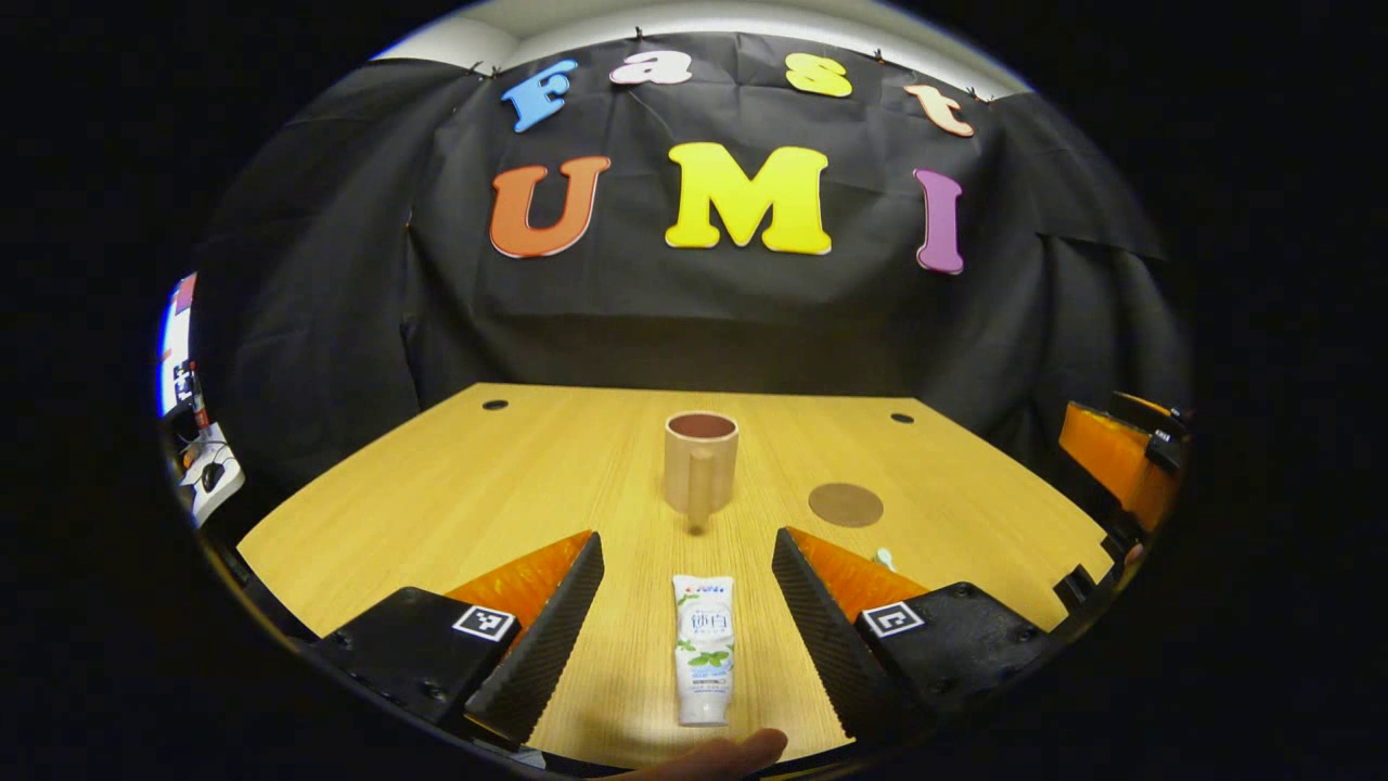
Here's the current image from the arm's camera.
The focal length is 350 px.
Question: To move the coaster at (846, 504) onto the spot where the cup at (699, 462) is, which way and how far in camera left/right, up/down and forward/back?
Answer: 0.169 m left, 0.076 m up and 0.065 m back

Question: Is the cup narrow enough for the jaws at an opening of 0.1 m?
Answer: Yes

